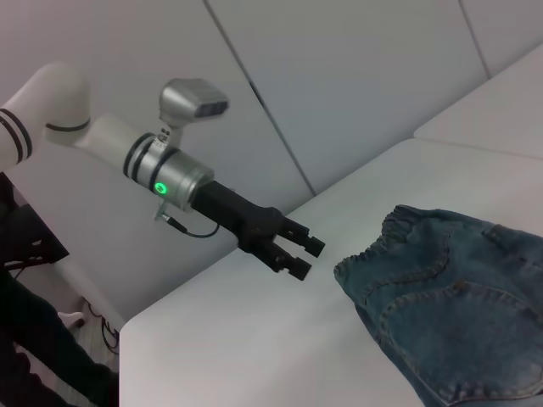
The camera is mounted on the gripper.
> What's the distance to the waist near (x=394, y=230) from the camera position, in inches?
24.0 inches
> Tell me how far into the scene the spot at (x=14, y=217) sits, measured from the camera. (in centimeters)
152.2 centimeters
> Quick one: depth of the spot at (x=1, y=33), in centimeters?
71.2 centimeters
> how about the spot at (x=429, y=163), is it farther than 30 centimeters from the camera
Yep
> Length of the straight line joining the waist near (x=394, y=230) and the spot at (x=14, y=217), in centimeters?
128.7 centimeters
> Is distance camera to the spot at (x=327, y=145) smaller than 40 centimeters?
Nope
